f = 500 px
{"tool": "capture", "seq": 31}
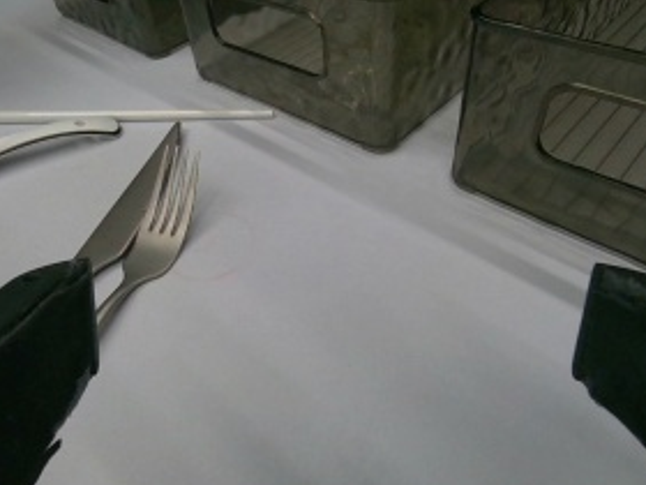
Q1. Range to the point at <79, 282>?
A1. 79 millimeters, roughly.

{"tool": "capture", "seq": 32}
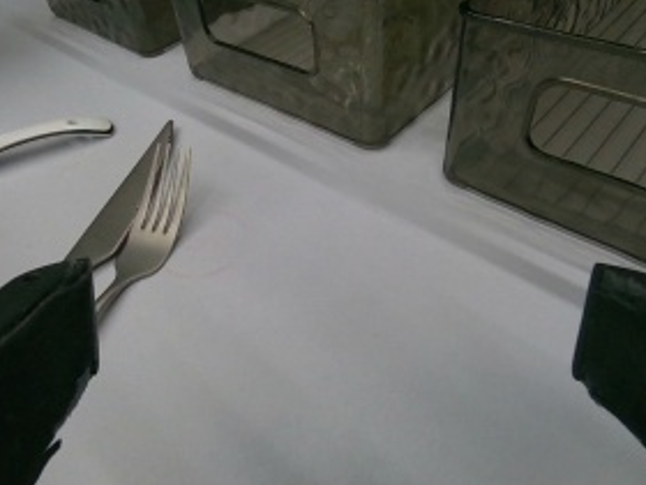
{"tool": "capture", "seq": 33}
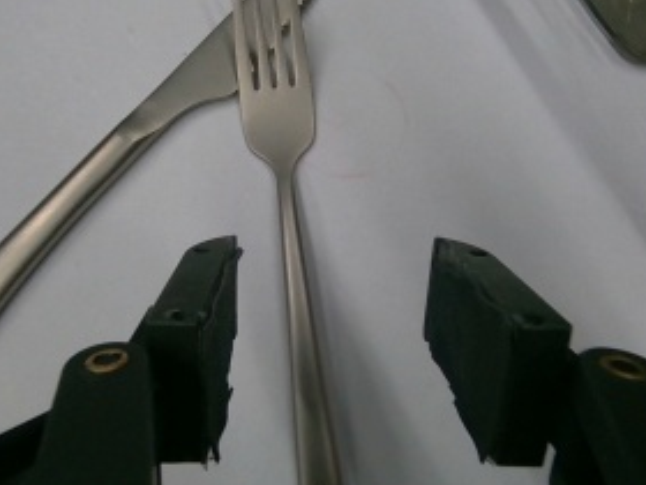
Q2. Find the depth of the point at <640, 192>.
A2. 158 millimeters.

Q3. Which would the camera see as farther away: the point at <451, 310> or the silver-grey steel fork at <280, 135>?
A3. My answer is the silver-grey steel fork at <280, 135>.

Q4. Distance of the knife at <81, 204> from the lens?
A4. 147 millimeters from the camera.

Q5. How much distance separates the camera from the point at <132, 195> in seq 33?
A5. The depth is 152 millimeters.

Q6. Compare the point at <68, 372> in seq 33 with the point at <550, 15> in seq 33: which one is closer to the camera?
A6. It's the point at <68, 372> in seq 33.

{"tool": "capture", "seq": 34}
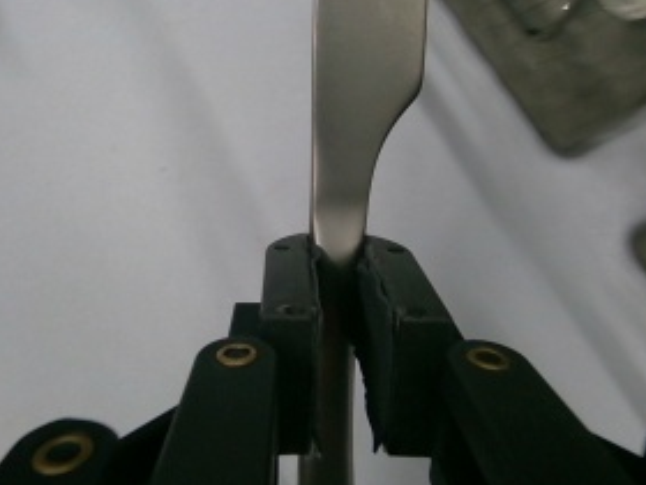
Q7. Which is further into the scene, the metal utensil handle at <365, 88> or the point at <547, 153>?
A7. I think the point at <547, 153>.

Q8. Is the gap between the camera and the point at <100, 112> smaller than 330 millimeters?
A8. Yes

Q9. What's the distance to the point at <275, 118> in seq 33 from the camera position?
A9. Roughly 159 millimeters.

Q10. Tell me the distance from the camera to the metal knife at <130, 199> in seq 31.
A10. I'd estimate 232 millimeters.

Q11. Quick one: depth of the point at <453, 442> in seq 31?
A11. About 152 millimeters from the camera.

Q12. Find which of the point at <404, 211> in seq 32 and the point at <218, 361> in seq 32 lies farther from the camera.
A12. The point at <404, 211> in seq 32, it's more distant.

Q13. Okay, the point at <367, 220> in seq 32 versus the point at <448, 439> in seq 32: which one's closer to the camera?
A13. The point at <448, 439> in seq 32 is the nearer one.

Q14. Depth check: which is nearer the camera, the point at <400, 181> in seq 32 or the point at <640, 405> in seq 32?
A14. The point at <640, 405> in seq 32 is closest.

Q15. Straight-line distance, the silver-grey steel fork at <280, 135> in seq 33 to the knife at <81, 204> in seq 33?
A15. About 65 millimeters, straight-line.

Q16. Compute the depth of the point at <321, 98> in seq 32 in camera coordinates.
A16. 246 millimeters.

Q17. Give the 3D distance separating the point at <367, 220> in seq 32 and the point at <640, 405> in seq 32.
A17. That's roughly 147 millimeters.

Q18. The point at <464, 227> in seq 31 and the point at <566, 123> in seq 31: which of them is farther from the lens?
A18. It's the point at <566, 123> in seq 31.

